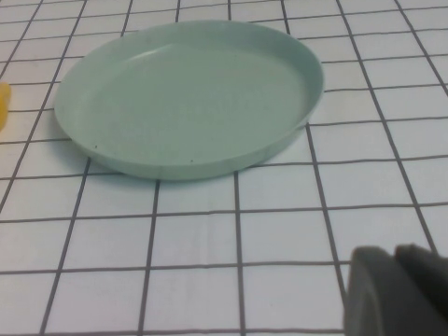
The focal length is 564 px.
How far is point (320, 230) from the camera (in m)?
0.315
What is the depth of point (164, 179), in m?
0.361
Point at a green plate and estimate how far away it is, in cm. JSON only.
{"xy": [189, 94], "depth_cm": 43.0}
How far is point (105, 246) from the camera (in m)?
0.321
